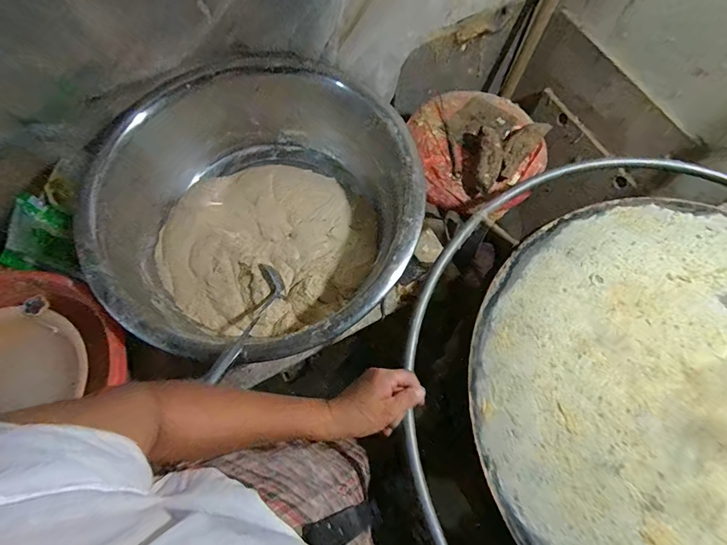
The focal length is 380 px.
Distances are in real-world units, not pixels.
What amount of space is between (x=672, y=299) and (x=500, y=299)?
0.257m

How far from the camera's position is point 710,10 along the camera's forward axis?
75.4cm

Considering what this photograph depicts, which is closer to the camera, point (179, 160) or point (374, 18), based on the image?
point (374, 18)

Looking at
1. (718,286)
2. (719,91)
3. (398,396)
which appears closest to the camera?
(398,396)

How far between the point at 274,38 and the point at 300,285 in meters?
0.489

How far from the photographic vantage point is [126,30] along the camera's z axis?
2.068 feet

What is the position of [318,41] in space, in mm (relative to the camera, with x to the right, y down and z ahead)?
(-88, -455, 744)

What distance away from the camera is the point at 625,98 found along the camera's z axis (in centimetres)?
95.3

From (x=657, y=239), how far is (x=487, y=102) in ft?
1.561

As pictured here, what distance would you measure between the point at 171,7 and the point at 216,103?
0.605ft

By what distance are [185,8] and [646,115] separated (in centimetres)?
104.6

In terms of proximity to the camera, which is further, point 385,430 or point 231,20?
point 231,20

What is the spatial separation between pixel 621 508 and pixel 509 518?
0.464 feet

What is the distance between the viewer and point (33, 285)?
670 mm

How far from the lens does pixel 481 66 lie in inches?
42.62

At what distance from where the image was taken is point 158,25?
667 millimetres

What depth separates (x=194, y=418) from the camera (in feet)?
1.274

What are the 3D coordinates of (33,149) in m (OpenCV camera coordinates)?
(-0.657, -0.244, 0.753)

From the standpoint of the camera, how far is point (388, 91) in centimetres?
83.9

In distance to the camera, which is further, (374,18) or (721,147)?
(721,147)

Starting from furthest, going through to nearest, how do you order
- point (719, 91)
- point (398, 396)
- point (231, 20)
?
point (719, 91)
point (231, 20)
point (398, 396)

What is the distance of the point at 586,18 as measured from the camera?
3.065ft

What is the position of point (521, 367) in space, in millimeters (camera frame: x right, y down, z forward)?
(226, 135, 539)
